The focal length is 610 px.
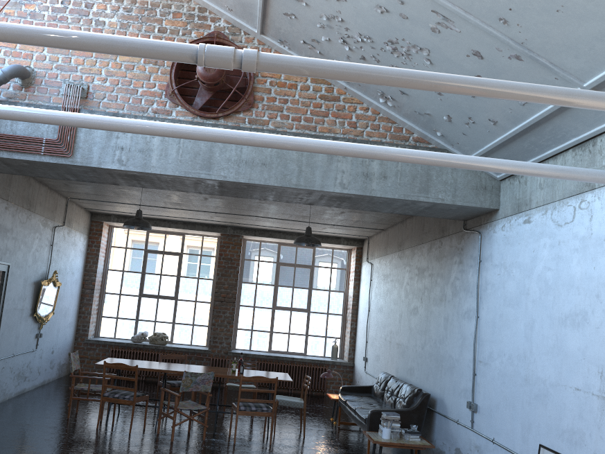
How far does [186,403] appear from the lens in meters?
9.30

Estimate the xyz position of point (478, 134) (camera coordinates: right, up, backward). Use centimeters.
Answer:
(190, 100, -670)

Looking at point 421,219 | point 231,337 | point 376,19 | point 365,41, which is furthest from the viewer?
point 231,337

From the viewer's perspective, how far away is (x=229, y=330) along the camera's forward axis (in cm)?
1510

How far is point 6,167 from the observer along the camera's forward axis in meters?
7.47

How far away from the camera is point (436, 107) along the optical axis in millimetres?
6630

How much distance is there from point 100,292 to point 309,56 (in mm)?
10485

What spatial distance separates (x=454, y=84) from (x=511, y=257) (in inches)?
182

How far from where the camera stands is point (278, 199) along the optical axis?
26.4 feet

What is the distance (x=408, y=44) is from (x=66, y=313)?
10821 millimetres

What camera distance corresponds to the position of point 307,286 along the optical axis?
16205 mm

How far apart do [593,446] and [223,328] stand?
429 inches

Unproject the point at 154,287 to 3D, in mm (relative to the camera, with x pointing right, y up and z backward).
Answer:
(-3816, -1575, -15798)

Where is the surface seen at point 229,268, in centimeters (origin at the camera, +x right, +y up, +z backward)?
(-183, -103, -1528)

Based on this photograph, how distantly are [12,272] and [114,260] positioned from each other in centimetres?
555

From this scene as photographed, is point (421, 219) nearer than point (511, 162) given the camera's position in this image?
No

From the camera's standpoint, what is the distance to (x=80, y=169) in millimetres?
7196

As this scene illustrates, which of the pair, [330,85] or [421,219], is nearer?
[330,85]

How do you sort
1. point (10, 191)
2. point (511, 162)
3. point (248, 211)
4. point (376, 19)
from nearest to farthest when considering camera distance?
point (511, 162)
point (376, 19)
point (10, 191)
point (248, 211)

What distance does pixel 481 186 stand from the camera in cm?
742

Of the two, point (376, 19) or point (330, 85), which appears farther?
point (330, 85)

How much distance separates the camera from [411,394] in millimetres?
9045

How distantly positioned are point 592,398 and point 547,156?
2.39 m
